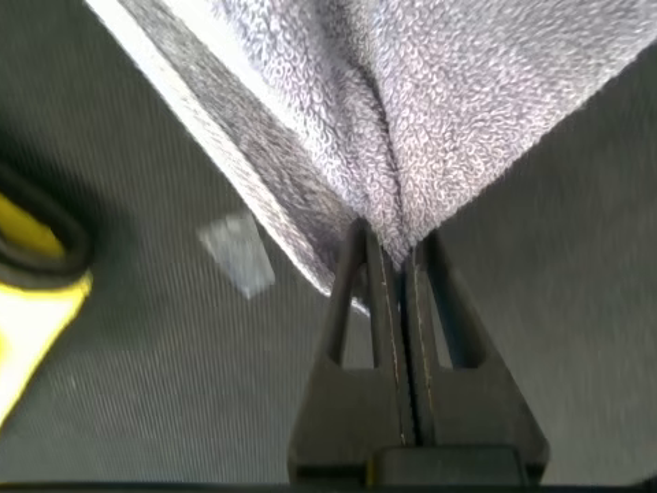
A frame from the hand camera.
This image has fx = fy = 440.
How long would a straight line from pixel column 377, row 34 to pixel column 634, row 412 be?
[a] 0.276 meters
[b] 0.185 meters
[c] 0.124 meters
=> [b]
Tell which is farther away: pixel column 594, row 81 or pixel column 634, row 412.
[a] pixel column 594, row 81
[b] pixel column 634, row 412
=> [b]
What is the depth value of pixel column 334, row 422?
[a] 0.038 meters
[b] 0.072 meters
=> [b]
the camera and pixel column 377, row 34 less than 0.04 meters apart?
[a] Yes
[b] No
=> [b]
Pixel column 519, row 30 or pixel column 552, row 364: which one is nearer the camera?
[a] pixel column 519, row 30
[b] pixel column 552, row 364
=> [a]
How far from the camera would you say pixel column 564, row 260 is?
[a] 0.150 meters
[b] 0.278 meters
=> [a]
Next, the distance between pixel column 519, row 30 and pixel column 334, row 422.
[a] 0.153 meters
[b] 0.067 meters
[c] 0.101 meters
=> [c]
